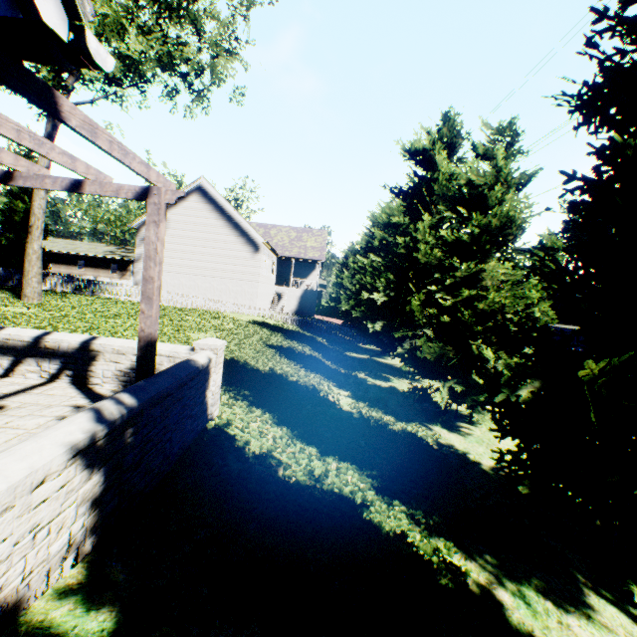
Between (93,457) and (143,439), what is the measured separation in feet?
2.65

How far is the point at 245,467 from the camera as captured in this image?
4.72 m

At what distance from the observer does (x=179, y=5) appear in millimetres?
16625

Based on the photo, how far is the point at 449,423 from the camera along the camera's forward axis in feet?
32.5

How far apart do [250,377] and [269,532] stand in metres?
6.59

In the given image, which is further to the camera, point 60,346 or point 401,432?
point 401,432

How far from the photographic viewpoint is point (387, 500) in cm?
482

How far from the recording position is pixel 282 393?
29.3ft

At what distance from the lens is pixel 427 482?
19.4 ft

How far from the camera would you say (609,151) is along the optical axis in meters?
5.07

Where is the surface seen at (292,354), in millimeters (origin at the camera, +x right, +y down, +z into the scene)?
(-1201, 1654, 14500)

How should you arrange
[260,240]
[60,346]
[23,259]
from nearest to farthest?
[60,346]
[260,240]
[23,259]

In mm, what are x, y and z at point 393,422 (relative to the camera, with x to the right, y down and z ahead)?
(2146, 2970, 9094)

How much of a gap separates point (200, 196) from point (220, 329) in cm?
1477

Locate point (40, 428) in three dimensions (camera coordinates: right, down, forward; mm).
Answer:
(-3417, 1351, 3912)

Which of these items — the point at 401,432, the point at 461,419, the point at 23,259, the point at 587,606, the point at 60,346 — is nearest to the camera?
the point at 587,606

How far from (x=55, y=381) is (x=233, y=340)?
8761 mm

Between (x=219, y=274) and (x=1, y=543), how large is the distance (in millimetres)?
25748

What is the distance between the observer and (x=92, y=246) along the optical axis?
51.4 metres

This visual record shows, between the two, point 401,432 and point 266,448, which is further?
point 401,432

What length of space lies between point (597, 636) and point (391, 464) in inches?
131

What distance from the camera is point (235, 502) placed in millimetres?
3844

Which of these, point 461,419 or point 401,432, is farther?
point 461,419
